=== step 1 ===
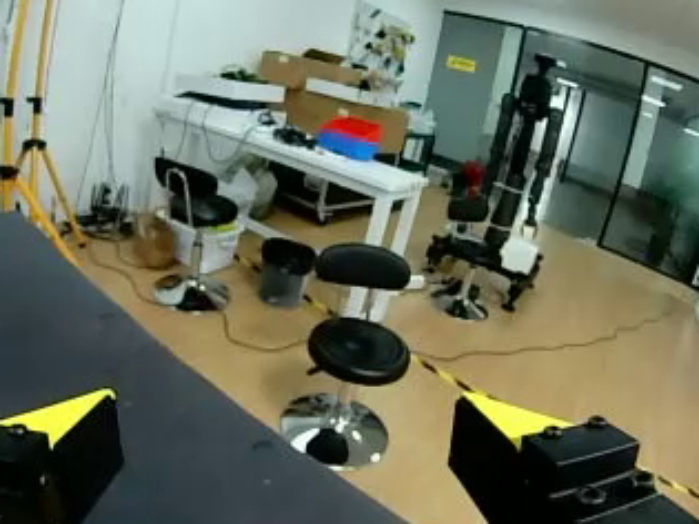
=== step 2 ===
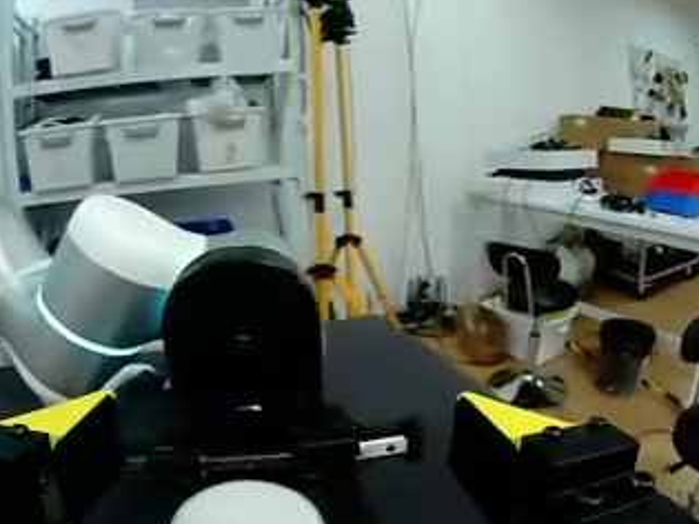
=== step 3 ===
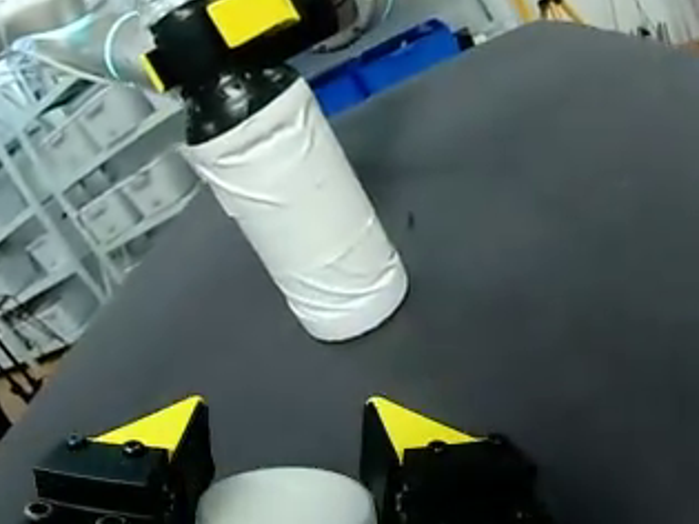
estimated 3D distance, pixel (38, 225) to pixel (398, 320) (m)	3.02
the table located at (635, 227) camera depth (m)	0.19
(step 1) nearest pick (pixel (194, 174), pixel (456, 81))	pixel (194, 174)
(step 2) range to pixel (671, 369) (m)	1.81
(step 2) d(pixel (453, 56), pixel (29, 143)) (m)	2.21
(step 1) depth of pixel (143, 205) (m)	2.80
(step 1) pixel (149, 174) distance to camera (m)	2.74
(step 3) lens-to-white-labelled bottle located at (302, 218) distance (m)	0.20
